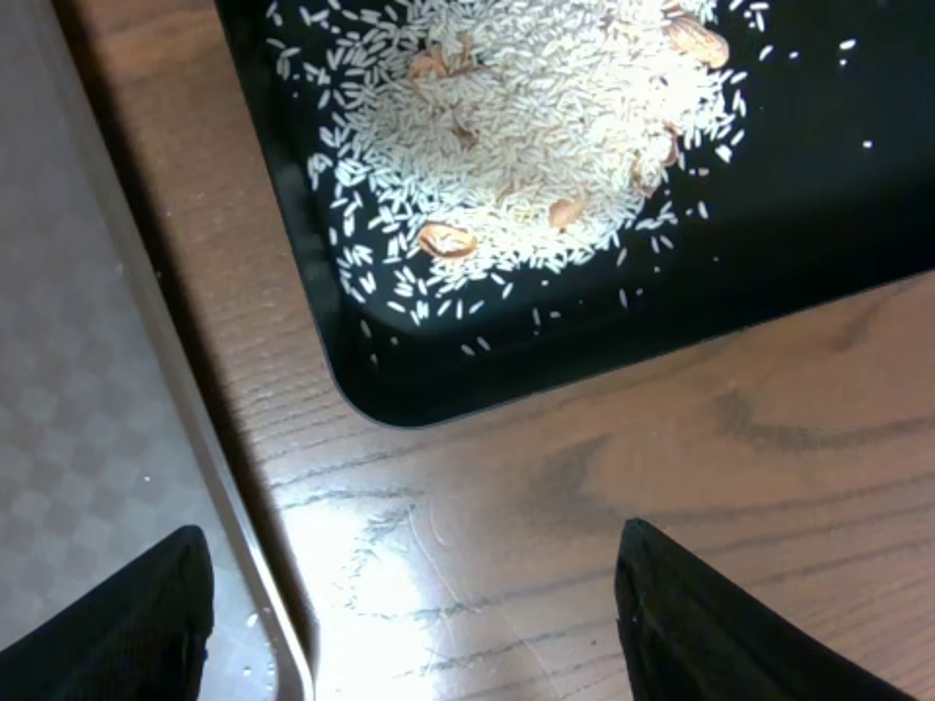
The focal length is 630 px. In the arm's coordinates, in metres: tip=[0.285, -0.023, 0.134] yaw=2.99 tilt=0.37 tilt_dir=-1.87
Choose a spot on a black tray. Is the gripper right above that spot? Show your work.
Black tray: at (842, 215)
Where the gripper would land: (384, 440)
Offset right in the picture ≈ 0.172 m
Offset up in the picture ≈ 0.077 m
Picture right, in the arm's axes = (cos(yaw), sin(yaw)) = (cos(2.99), sin(2.99)) = (-0.989, 0.151)
Picture up, in the arm's axes = (-sin(yaw), cos(yaw)) = (-0.151, -0.989)
Move = offset right * picture right + offset up * picture up = 0.172 * (-0.989, 0.151) + 0.077 * (-0.151, -0.989) = (-0.182, -0.050) m
Target = tip + move = (0.285, -0.023) + (-0.182, -0.050) = (0.103, -0.073) m
Length of the move = sqrt((-0.182)^2 + (-0.050)^2) = 0.189 m
Lined up (within 0.02 m)? 0.189 >= 0.02, so no
